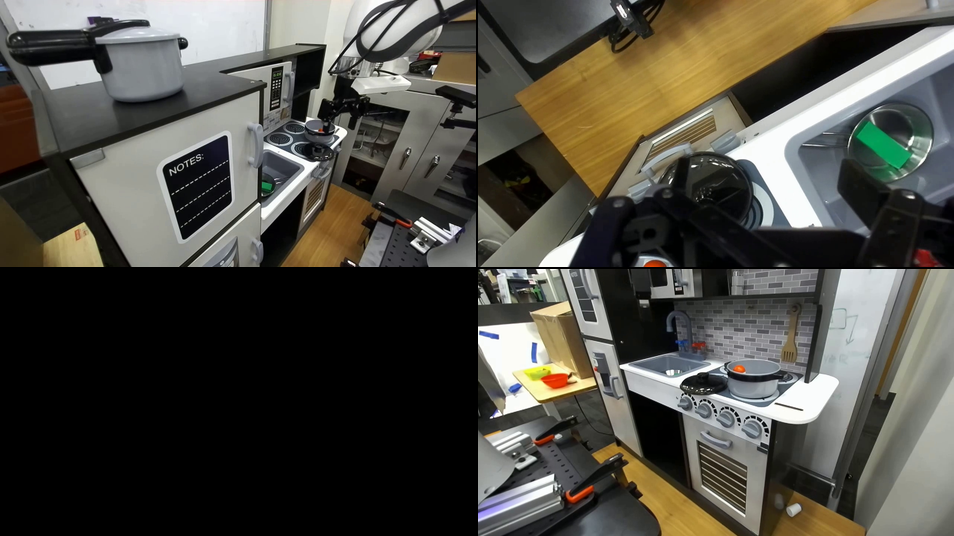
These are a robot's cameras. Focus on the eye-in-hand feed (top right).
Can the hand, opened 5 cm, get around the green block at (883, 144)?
Yes
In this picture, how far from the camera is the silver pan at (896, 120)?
Around 39.7 cm
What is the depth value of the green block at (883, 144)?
Around 39.4 cm
